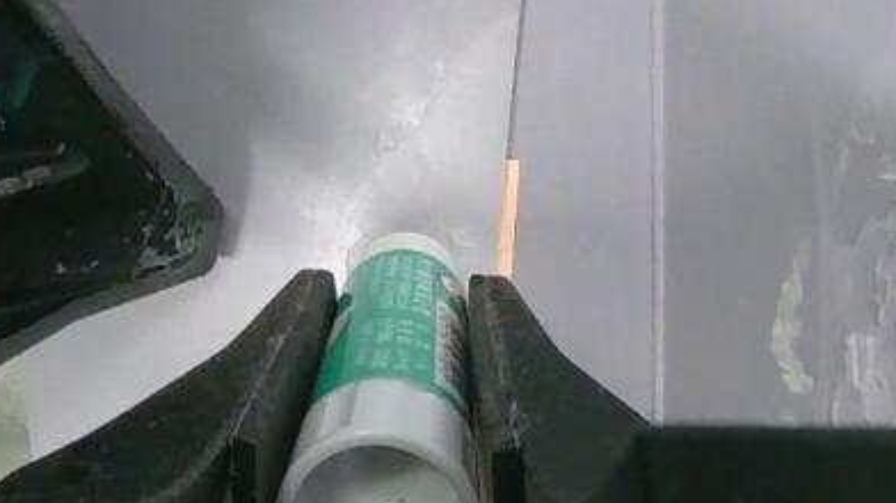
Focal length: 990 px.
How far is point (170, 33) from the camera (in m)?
0.164
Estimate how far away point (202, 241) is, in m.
0.156
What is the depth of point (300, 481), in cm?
9.5
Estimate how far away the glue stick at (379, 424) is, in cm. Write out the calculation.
Actual size: about 1.7 cm
Endpoints: (299, 431), (470, 417)
Size in pixels = sqrt((470 - 299)^2 + (431 - 417)^2) = 172 px
Distance = focal length * actual size / size in pixels = 990 * 1.7 / 172 = 9.8 cm
